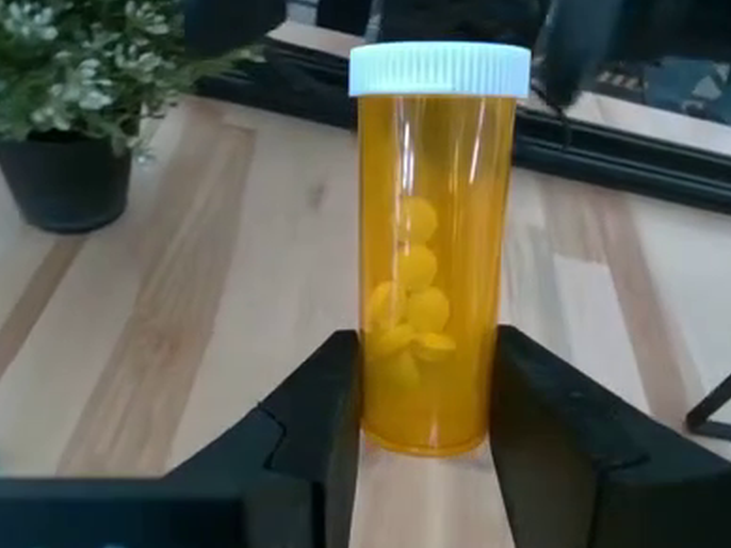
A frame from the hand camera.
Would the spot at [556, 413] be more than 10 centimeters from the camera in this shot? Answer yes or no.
No
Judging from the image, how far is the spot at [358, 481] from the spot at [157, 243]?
Approx. 19 centimeters
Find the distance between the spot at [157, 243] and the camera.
Approx. 38 centimeters
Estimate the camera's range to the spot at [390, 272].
Approx. 9 centimeters
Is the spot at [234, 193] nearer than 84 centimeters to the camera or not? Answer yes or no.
Yes
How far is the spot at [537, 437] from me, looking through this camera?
Approx. 8 centimeters
